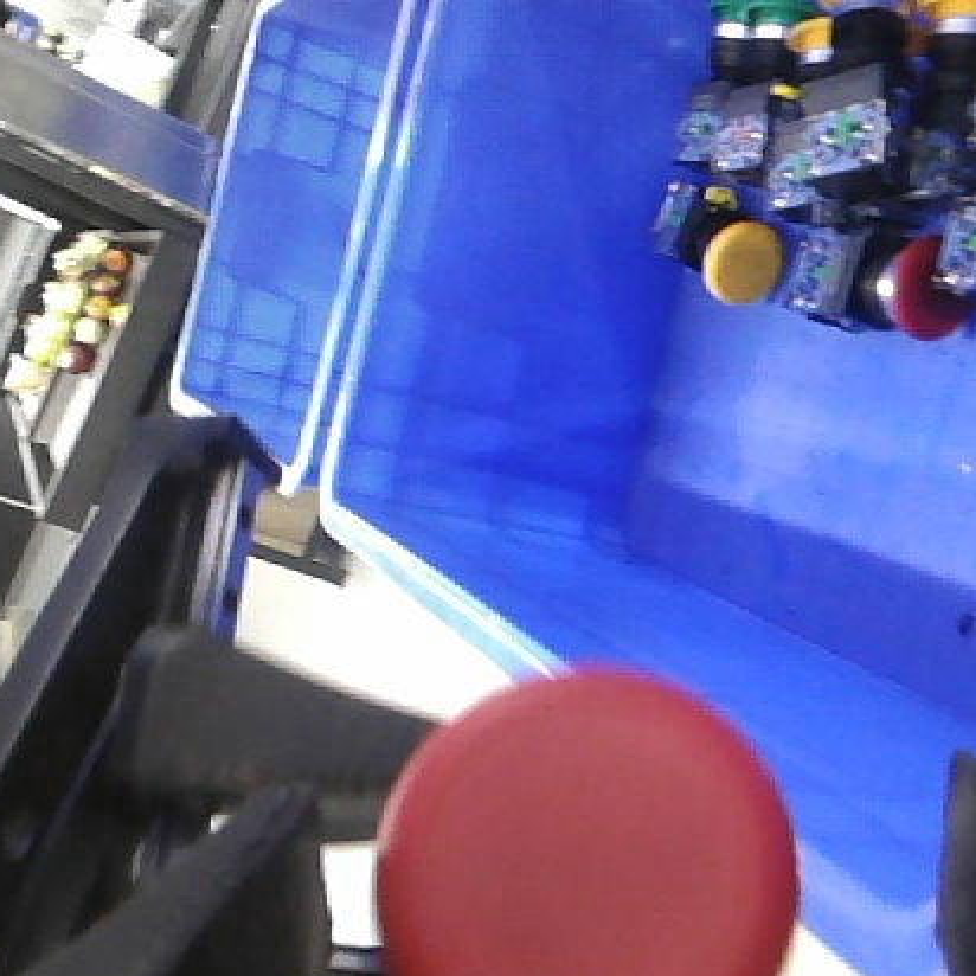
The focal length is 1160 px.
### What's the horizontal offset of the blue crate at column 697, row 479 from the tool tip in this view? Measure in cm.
4.0 to the right

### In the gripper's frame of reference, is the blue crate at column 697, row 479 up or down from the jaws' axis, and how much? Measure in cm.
9.4 down

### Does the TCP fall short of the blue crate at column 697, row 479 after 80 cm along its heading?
No.

